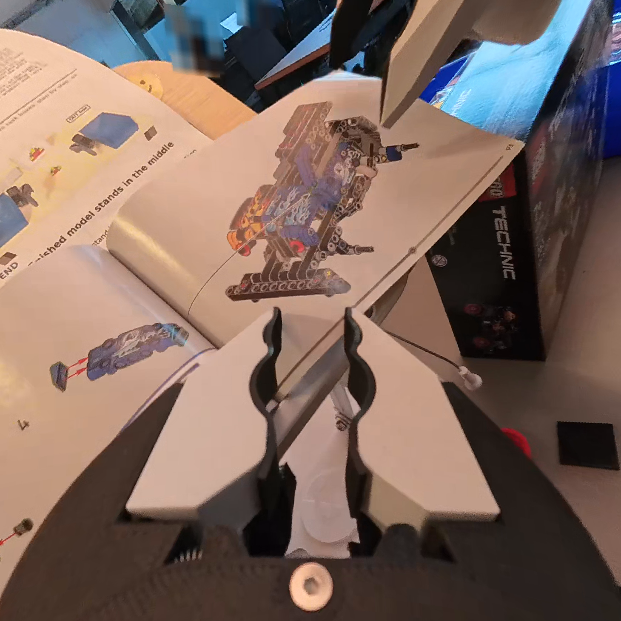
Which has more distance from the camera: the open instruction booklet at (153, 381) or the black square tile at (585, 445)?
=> the black square tile
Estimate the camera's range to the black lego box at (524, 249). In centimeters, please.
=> ~22.1 cm
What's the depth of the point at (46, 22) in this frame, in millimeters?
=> ~5526 mm
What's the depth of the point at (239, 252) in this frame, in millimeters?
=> ~166 mm
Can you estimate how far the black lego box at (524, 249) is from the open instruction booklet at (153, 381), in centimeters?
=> ~22.6 cm
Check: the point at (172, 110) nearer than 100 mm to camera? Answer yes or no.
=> no
